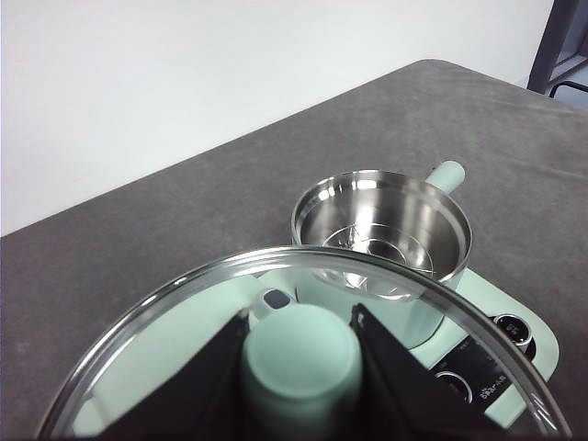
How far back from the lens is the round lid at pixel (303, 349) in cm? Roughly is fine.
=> 10 centimetres
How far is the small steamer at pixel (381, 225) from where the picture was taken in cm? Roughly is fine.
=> 43 centimetres
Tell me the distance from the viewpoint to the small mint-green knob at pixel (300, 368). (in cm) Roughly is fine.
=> 9 centimetres
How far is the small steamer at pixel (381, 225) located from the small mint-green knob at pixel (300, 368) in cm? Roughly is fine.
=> 35 centimetres
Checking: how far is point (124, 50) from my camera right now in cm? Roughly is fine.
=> 55 centimetres
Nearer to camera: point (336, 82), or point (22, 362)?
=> Point (22, 362)
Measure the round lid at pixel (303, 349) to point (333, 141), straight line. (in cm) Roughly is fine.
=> 66 centimetres
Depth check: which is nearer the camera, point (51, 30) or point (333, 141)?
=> Point (51, 30)
